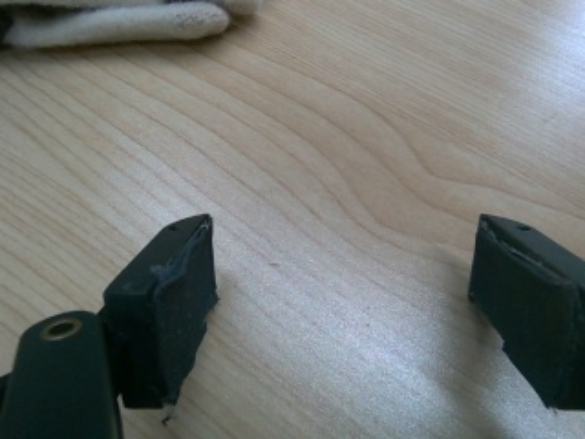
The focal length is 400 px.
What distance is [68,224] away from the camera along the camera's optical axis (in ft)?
0.40

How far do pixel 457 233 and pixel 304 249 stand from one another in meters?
0.04

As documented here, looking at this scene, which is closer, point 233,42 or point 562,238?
point 562,238

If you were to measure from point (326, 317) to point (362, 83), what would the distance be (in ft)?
0.29

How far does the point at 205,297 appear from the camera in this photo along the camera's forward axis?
0.09 m

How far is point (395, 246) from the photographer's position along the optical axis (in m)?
0.11

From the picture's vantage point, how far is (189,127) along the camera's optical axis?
0.14 metres

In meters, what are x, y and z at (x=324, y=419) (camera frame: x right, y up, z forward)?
(0.008, -0.047, 0.092)

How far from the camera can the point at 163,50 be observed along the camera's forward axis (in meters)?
0.16

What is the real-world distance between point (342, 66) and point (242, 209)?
0.231 feet

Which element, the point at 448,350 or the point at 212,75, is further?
the point at 212,75

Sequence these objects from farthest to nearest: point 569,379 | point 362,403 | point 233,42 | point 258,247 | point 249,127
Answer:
point 233,42 > point 249,127 > point 258,247 > point 362,403 > point 569,379

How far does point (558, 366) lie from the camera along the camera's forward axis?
63 millimetres

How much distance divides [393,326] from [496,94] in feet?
0.31

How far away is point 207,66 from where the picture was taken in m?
0.15

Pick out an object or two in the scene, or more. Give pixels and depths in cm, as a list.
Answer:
- plush toy [108,24]: 15.1 cm

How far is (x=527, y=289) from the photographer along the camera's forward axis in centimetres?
7.0

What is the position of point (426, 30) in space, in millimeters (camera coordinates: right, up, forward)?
(54, 77, 158)
